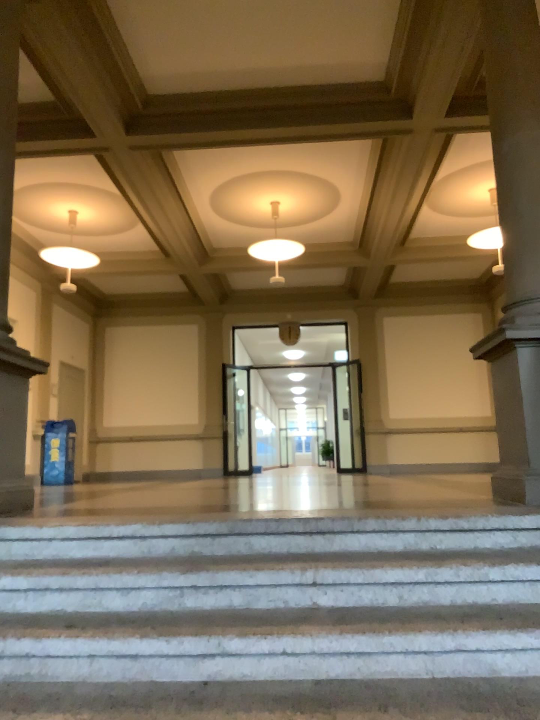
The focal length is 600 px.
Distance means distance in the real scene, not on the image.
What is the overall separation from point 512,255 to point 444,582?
1860 millimetres

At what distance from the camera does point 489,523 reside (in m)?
2.62

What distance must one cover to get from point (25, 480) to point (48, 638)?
1.59 meters

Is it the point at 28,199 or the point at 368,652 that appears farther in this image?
the point at 28,199

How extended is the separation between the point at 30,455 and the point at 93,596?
143cm

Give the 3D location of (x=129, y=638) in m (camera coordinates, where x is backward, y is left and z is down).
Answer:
(-2.05, 0.47, 0.97)

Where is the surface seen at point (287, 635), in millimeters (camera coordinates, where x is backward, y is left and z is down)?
(-2045, -61, 960)

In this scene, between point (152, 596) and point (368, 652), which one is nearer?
point (368, 652)

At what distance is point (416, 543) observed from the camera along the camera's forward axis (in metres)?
2.55

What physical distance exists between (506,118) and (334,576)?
2.73 metres

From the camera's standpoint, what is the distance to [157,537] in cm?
266

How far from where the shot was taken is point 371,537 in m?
2.57

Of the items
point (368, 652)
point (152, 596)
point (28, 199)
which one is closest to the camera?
point (368, 652)

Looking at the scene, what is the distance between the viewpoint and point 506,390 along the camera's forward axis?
11.2 feet

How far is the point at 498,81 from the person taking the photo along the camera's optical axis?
11.8 feet

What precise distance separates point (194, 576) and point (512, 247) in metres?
2.38

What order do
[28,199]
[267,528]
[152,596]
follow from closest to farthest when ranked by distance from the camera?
[152,596]
[267,528]
[28,199]

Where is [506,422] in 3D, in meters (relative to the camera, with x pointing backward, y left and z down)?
(-3.43, -1.35, 0.40)

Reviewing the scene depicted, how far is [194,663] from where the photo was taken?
199cm

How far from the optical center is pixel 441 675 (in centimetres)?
193

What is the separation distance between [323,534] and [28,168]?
11.0ft

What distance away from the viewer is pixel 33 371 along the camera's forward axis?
3.67m
